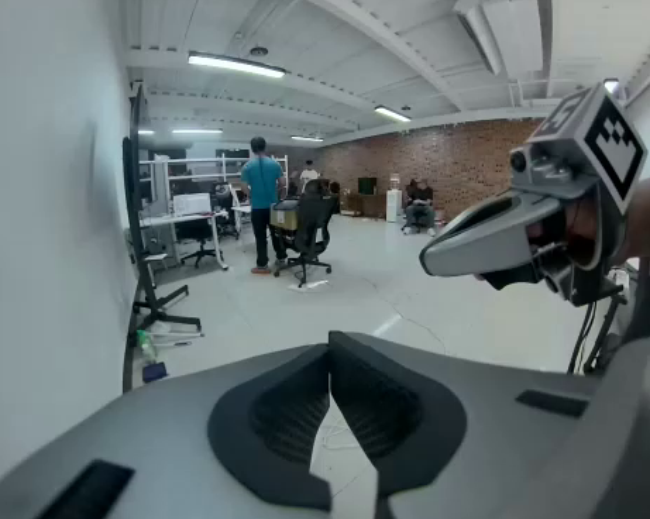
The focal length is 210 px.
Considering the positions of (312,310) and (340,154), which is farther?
(340,154)

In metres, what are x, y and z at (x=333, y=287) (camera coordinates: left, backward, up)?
(-0.089, -2.275, -0.295)

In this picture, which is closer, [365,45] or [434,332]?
[434,332]

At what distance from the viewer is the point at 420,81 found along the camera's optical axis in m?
2.850

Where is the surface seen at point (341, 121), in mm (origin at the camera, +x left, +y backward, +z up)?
(-470, -5157, 3804)

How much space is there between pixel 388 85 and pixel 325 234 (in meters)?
3.358

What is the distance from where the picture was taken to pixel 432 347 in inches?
52.67

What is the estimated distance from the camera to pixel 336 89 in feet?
11.297

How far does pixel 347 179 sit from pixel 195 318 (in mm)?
6100

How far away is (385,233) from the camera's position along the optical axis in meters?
4.417

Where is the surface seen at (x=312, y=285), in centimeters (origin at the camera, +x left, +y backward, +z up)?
(13.8, -232.9, -28.7)

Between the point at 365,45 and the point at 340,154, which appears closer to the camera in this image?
the point at 365,45

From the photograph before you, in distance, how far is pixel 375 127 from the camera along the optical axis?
547.1 centimetres

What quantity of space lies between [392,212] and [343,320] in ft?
14.901

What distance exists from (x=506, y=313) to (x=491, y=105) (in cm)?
459.9

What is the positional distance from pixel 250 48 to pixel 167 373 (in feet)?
11.735

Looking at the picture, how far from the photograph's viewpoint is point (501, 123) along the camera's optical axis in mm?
3325

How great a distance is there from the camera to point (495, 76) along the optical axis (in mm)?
2100

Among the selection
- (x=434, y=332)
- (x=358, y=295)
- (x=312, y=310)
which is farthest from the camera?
(x=358, y=295)

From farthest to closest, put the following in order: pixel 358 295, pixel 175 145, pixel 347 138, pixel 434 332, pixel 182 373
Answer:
pixel 347 138 > pixel 175 145 > pixel 358 295 > pixel 434 332 > pixel 182 373

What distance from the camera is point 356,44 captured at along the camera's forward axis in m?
1.964

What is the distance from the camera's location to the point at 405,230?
4.502 metres

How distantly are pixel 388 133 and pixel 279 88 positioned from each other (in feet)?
11.347
